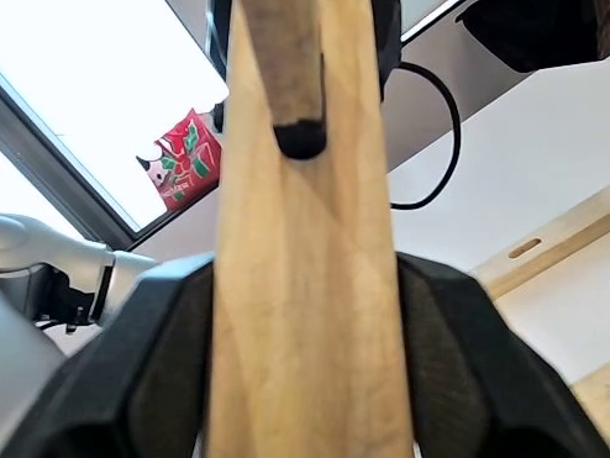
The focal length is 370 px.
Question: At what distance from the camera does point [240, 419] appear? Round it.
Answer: 0.07 m

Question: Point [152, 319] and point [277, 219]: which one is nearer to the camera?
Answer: point [152, 319]

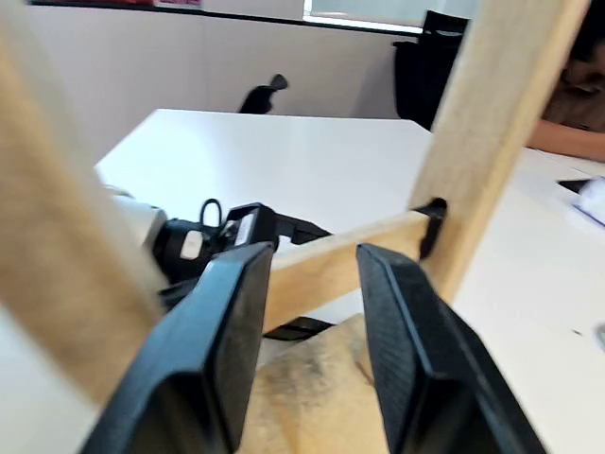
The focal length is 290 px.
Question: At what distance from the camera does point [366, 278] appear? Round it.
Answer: 0.09 m

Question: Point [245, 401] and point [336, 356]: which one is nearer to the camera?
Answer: point [245, 401]

